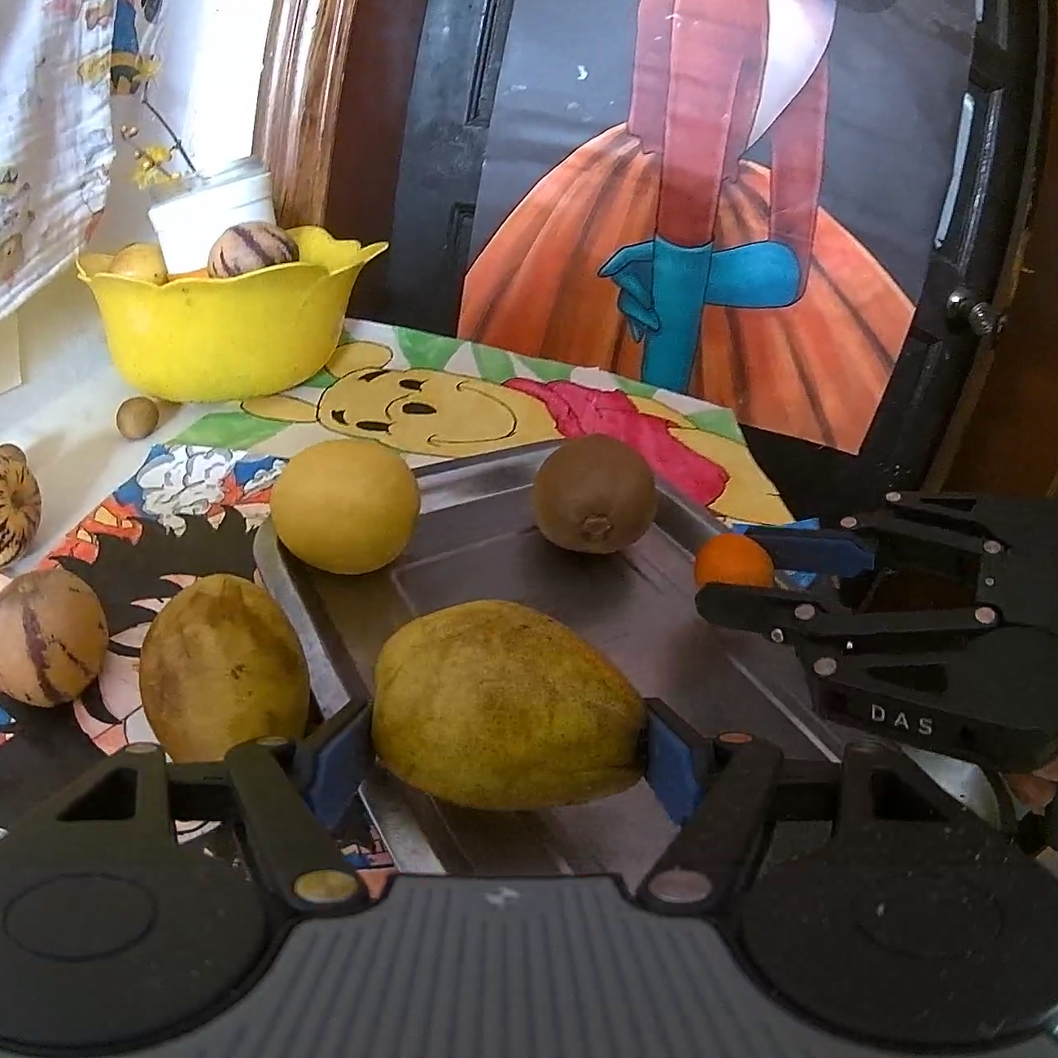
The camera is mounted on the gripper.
Sorting by position in the frame with the lowest in the image listed first, which of the small brown ball at (138, 413) or the brownish striped fruit at (43, 630) comes first?
1) the small brown ball 2) the brownish striped fruit
2
In a mirror-image copy of the picture, is the small brown ball at (138, 413) farther left than the large yellow-green fruit at (496, 706)?
1) yes 2) no
2
If I put my fingers on the left side of the large yellow-green fruit at (496, 706), from the camera's view, are they between the large yellow-green fruit at (496, 706) and the brownish striped fruit at (43, 630)?
1) yes 2) no
1
